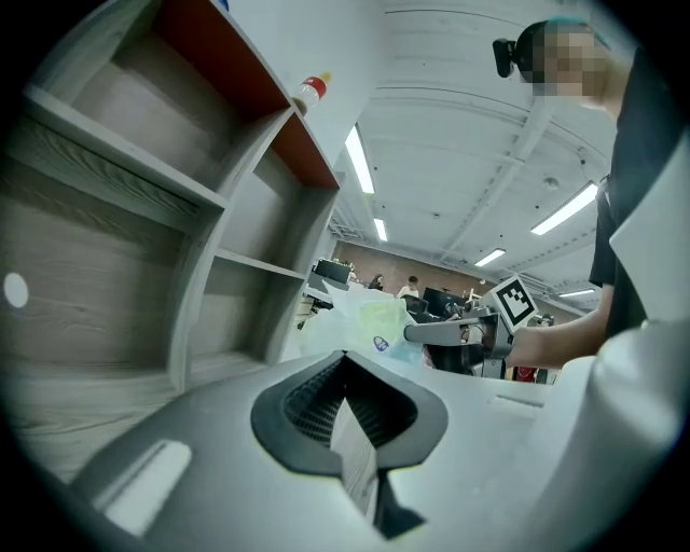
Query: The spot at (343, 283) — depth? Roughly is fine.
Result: The spot at (343, 283) sits about 2.60m away.
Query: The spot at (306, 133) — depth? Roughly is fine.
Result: The spot at (306, 133) sits about 0.26m away.
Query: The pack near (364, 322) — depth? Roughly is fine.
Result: The pack near (364, 322) sits about 0.20m away.
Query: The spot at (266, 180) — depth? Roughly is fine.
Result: The spot at (266, 180) sits about 0.36m away.
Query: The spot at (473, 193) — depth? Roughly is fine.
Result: The spot at (473, 193) sits about 1.96m away.
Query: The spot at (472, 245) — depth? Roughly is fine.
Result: The spot at (472, 245) sits about 3.32m away.
